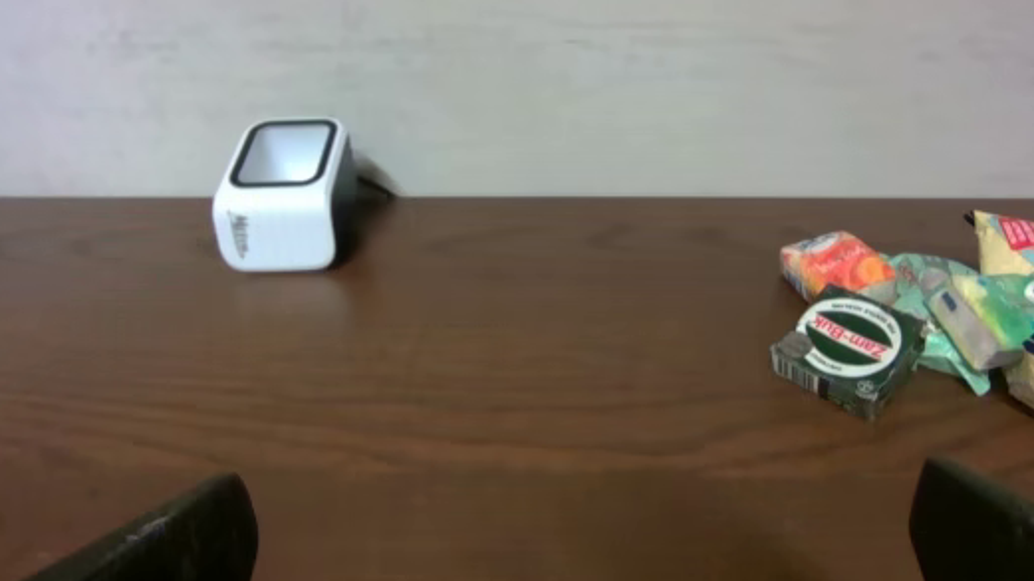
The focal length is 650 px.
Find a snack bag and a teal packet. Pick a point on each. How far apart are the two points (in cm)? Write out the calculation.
Snack bag: at (830, 258), depth ≈ 43.8 cm
Teal packet: at (923, 270), depth ≈ 42.8 cm
Difference in the image plane ≈ 5.9 cm
Depth difference = 43.8 - 42.8 = 1.0 cm
Straight-line distance = √(difference in the image plane² + depth difference²) = √(5.9² + 1.0²) = 6.0 cm
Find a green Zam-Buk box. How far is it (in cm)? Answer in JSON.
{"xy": [848, 353], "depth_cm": 35.7}
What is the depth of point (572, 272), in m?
0.494
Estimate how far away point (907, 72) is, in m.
0.559
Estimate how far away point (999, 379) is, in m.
0.378
